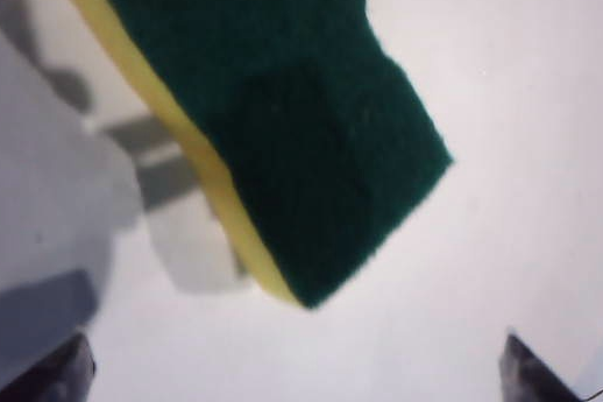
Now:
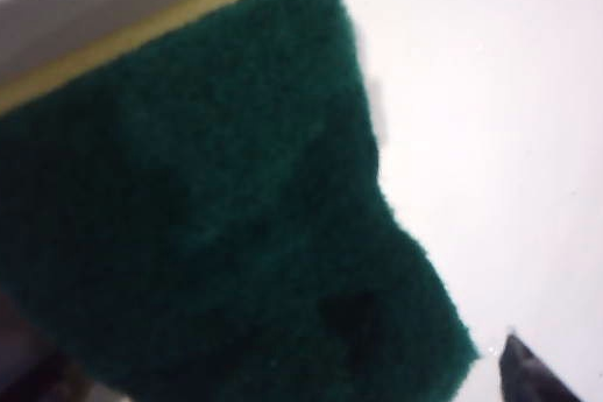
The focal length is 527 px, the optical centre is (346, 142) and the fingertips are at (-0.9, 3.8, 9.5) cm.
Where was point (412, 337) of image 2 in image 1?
[401, 133]
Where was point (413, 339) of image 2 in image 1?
[402, 135]
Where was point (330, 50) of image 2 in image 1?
out of view
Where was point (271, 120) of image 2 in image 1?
out of view
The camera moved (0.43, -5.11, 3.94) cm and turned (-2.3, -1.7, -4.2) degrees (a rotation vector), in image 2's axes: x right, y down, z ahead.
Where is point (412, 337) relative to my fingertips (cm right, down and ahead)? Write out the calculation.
Same point in image 1: (401, 133)
Lens distortion: small
With the camera's turn undone = (401, 133) rotated by (2.3, 1.7, 4.2) degrees = (418, 116)
Parallax in y = 116 - 337 = -221 px
Pixels from centre = 116 - 142 = -26 px
Depth = (focal length * move down - pixels from centre * move ahead) / parallax = (527 * (-5.11) - (-26) * 3.94) / (-221) = (-2692.97 - (-102.44)) / (-221) = -2590.53 / (-221) = 11.7 cm
Right of the camera = (x - centre x) * depth / focal length = (412 - 346) * 11.7 / 527 = 1.5 cm
Down from the camera = (y - centre y) * depth / focal length = (337 - 142) * 11.7 / 527 = 4.3 cm
From the fingertips = (right, down, depth) - fingertips = (1.5, 4.3, 11.7) - (-0.9, 3.8, 9.5) = (2.4, 0.5, 2.2) cm
Would the fingertips close on that exact spot? no
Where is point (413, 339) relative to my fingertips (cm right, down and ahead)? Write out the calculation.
Same point in image 1: (402, 135)
Lens distortion: small
With the camera's turn undone = (402, 135) rotated by (2.3, 1.7, 4.2) degrees = (419, 118)
Parallax in y = 118 - 339 = -221 px
Pixels from centre = 118 - 142 = -24 px
Depth = (focal length * move down - pixels from centre * move ahead) / parallax = (527 * (-5.11) - (-24) * 3.94) / (-221) = (-2692.97 - (-94.56)) / (-221) = -2598.41 / (-221) = 11.8 cm
Right of the camera = (x - centre x) * depth / focal length = (413 - 346) * 11.8 / 527 = 1.5 cm
Down from the camera = (y - centre y) * depth / focal length = (339 - 142) * 11.8 / 527 = 4.4 cm
From the fingertips = (right, down, depth) - fingertips = (1.5, 4.4, 11.8) - (-0.9, 3.8, 9.5) = (2.4, 0.6, 2.3) cm
Would the fingertips close on that exact spot? no
